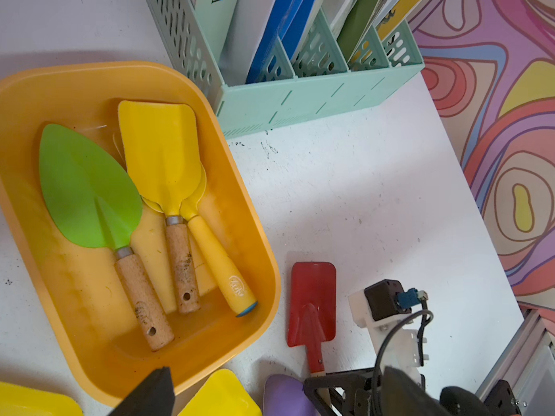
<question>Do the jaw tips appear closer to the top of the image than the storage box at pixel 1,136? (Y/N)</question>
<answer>N.</answer>
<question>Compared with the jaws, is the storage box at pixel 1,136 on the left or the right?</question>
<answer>It's left for the storage box at pixel 1,136.</answer>
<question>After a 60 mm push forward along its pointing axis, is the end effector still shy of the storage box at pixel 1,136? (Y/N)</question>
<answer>Y</answer>
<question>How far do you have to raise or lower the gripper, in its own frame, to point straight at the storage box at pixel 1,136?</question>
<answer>You'd move 60 mm up.</answer>
